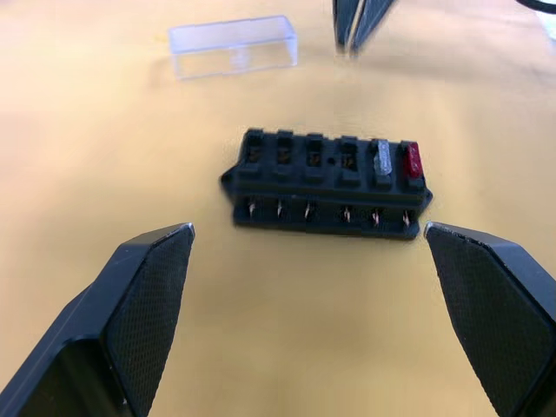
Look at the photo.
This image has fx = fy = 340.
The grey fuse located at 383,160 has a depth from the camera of 16.5 centimeters.
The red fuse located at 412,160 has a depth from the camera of 16.4 centimeters.
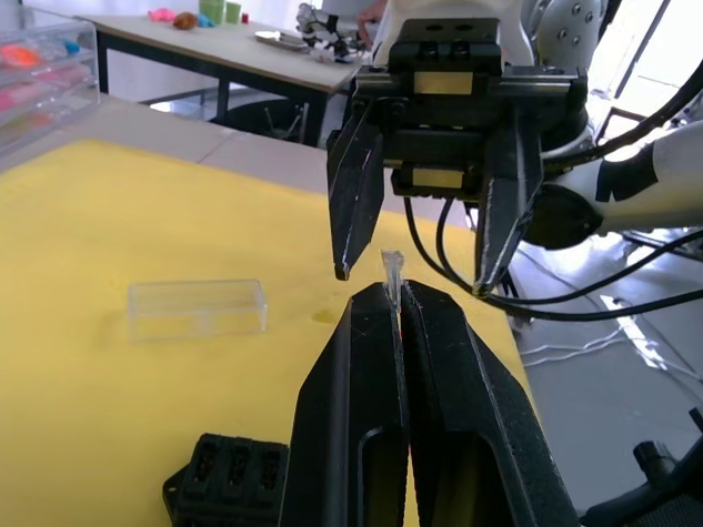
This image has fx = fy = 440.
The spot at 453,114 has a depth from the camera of 15.5 centimeters.
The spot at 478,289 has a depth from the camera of 11.2 centimeters.
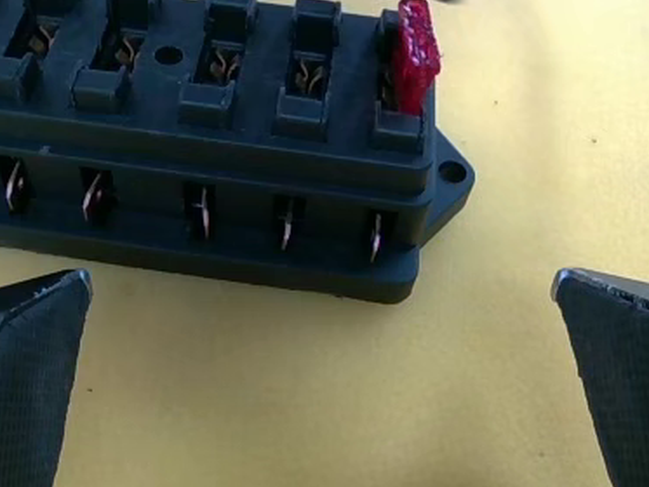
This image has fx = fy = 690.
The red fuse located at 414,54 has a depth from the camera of 11.1 centimeters.
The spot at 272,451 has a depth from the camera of 10.9 centimeters.
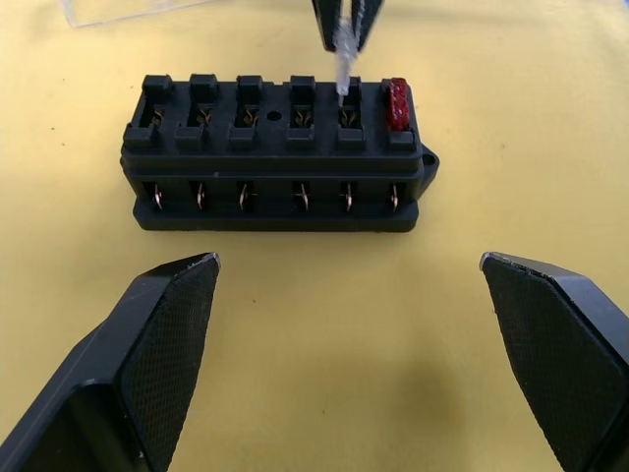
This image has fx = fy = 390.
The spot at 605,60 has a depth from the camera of 18.7 centimeters.
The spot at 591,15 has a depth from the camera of 20.9 centimeters.
